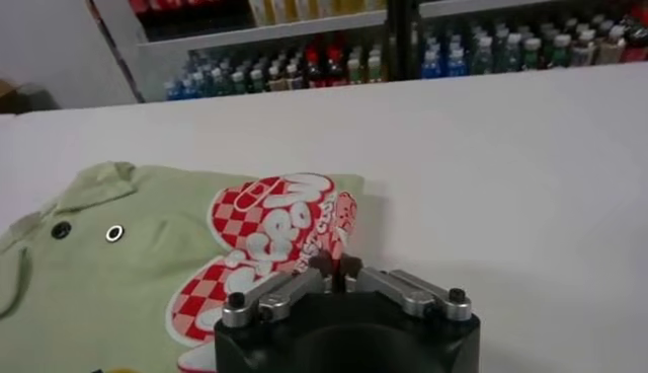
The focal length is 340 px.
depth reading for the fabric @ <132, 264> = 10.3 inches
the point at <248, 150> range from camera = 14.5 inches
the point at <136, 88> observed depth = 48.8 inches
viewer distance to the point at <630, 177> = 9.8 inches
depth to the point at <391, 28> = 38.6 inches
